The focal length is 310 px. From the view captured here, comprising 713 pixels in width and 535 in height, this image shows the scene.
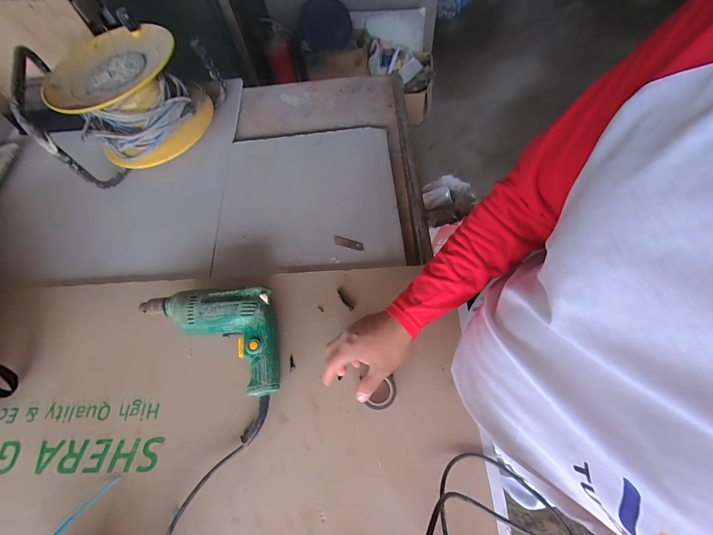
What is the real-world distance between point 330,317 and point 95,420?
38.5 cm

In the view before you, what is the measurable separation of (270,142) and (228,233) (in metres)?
0.25

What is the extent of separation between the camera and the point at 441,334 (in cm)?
49.0

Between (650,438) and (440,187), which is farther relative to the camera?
(440,187)

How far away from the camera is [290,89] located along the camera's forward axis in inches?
32.16

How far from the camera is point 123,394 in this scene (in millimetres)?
485

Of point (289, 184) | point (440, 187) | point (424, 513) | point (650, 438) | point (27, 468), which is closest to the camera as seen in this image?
point (650, 438)

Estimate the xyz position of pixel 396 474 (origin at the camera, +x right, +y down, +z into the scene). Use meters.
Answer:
(0.054, 0.280, 0.419)

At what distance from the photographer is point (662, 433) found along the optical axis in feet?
0.56

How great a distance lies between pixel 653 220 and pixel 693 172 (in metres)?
0.03

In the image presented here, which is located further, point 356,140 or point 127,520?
point 356,140

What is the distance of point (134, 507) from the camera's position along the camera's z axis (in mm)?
415

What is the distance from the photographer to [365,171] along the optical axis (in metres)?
0.67

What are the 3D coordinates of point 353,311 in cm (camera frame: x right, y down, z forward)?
(-0.6, 7.5, 52.3)

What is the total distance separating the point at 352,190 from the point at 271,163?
0.685 ft

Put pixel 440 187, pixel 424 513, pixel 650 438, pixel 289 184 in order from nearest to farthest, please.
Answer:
1. pixel 650 438
2. pixel 424 513
3. pixel 289 184
4. pixel 440 187

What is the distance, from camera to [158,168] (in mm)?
698

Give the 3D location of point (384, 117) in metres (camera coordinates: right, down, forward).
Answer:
(0.067, -0.360, 0.747)

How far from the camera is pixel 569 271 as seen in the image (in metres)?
0.23

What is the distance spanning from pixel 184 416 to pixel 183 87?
26.30 inches

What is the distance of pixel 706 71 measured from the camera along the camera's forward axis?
15.8cm

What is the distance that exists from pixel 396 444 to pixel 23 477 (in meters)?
0.53
